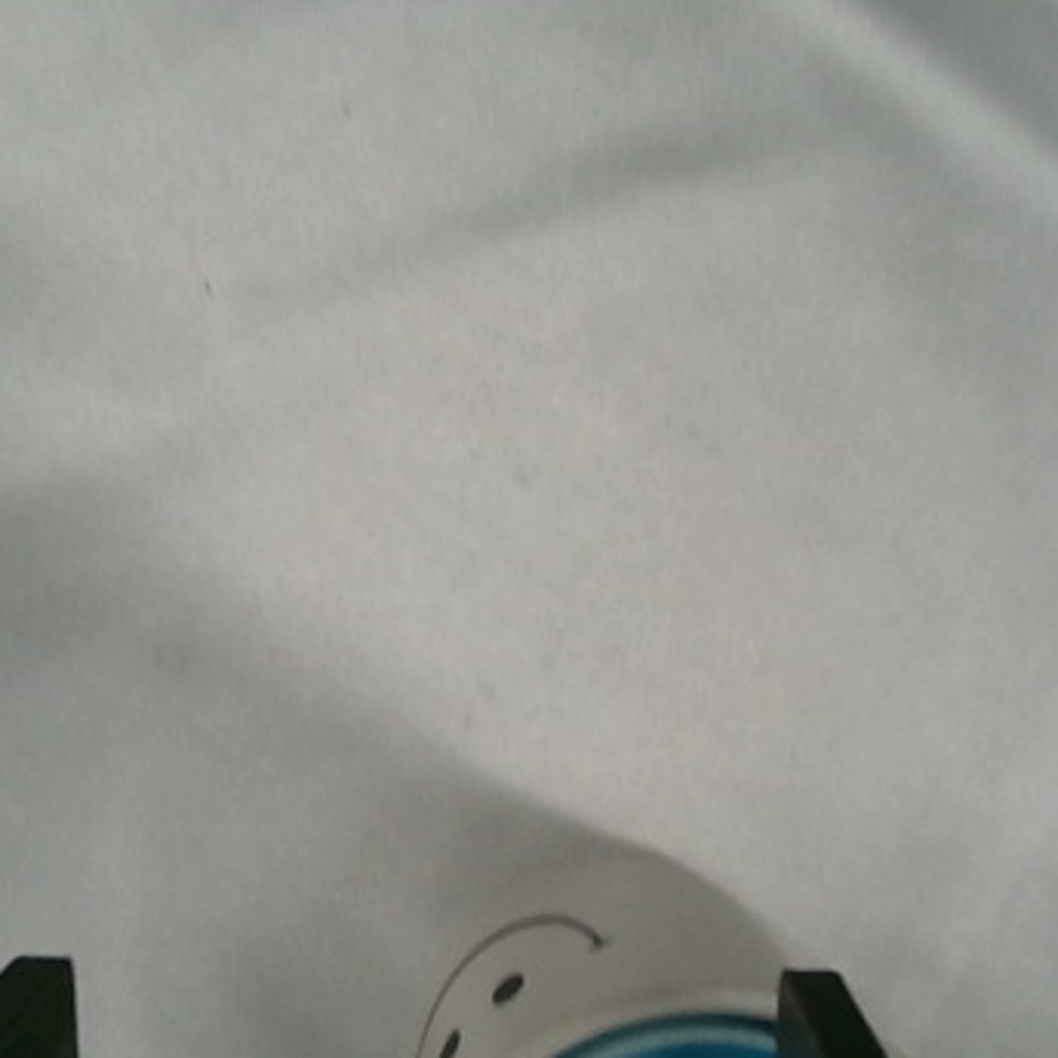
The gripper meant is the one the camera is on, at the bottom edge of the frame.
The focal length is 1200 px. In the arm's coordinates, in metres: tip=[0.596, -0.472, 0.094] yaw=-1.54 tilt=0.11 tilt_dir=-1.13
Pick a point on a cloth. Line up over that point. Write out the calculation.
Cloth: pixel (259, 389)
Spot straight below the gripper: (415, 839)
Gap right in the picture ≈ -0.030 m
Gap up in the picture ≈ 0.098 m
Picture right, in the arm's axes = (cos(yaw), sin(yaw)) = (cos(-1.54), sin(-1.54)) = (0.031, -1.000)
Picture up, in the arm's axes = (-sin(yaw), cos(yaw)) = (1.000, 0.031)
Move = gap right × picture right + gap up × picture up = -0.030 × (0.031, -1.000) + 0.098 × (1.000, 0.031) = (0.097, 0.033) m
Target = tip + move = (0.596, -0.472) + (0.097, 0.033) = (0.693, -0.439) m
Distance to move = √(0.097² + 0.033²) = 0.102 m
Lined up before moving (within 0.02 m)? 0.102 ≥ 0.02, so no
